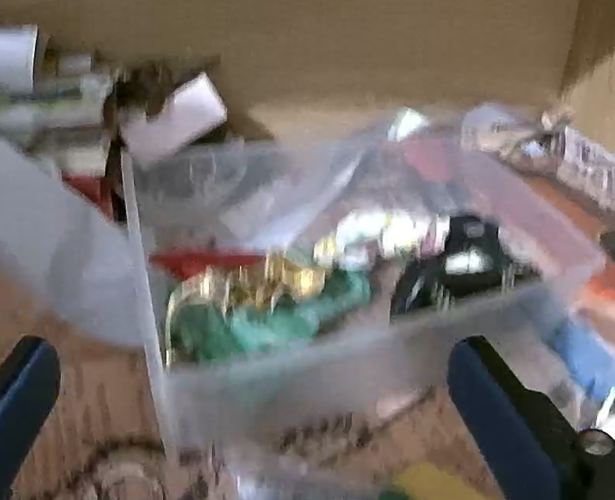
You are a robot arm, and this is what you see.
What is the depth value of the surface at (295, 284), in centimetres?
22.3 centimetres
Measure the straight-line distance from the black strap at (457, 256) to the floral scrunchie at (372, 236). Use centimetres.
5.0 centimetres
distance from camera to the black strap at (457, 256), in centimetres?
25.6 centimetres
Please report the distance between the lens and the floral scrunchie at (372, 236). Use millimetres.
252 millimetres
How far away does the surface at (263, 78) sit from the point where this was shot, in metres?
0.391 metres
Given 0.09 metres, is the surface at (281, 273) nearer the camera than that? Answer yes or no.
no
